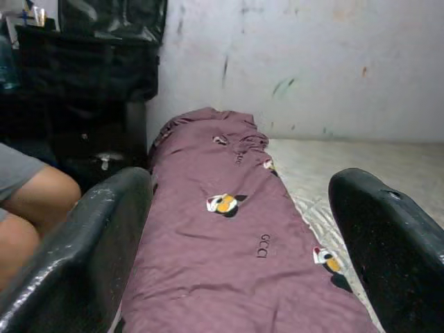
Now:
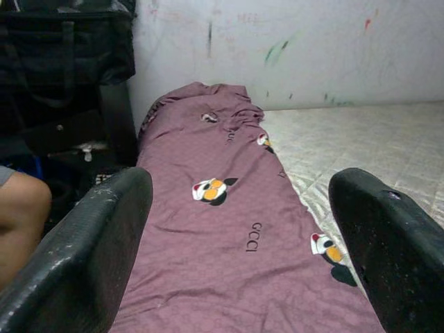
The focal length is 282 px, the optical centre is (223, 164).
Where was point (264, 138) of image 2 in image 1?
[270, 162]
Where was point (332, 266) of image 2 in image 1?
[332, 275]
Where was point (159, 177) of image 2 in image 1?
[175, 189]
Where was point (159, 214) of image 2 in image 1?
[177, 221]
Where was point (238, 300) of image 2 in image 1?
[252, 295]
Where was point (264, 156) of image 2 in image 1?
[270, 178]
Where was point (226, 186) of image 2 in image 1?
[237, 202]
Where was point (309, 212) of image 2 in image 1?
[311, 230]
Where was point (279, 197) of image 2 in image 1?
[284, 214]
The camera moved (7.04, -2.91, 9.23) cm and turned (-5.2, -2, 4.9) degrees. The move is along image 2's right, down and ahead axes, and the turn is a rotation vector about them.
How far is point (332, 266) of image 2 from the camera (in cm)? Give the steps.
Same point in image 1: (332, 275)
Lens distortion: small
With the camera's turn undone = (332, 275) rotated by (5.2, 2, -4.9) degrees = (348, 238)
Parallax in y = 238 - 266 = -28 px
Pixels from centre = 238 - 164 = 74 px
Depth = (focal length * move down - pixels from centre * move ahead) / parallax = (282 * (-2.91) - 74 * 9.23) / (-28) = (-820.62 - 683.02) / (-28) = -1503.64 / (-28) = 53.7 cm
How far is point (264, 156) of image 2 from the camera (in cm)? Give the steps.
Same point in image 1: (270, 178)
Lens distortion: small
With the camera's turn undone = (270, 178) rotated by (5.2, 2, -4.9) degrees = (280, 148)
Parallax in x = 280 - 264 = 16 px
Pixels from centre = 280 - 223 = 57 px
Depth = (focal length * move right - pixels from centre * move ahead) / parallax = (282 * 7.04 - 57 * 9.23) / 16 = (1985.28 - 526.11) / 16 = 1459.17 / 16 = 91.2 cm
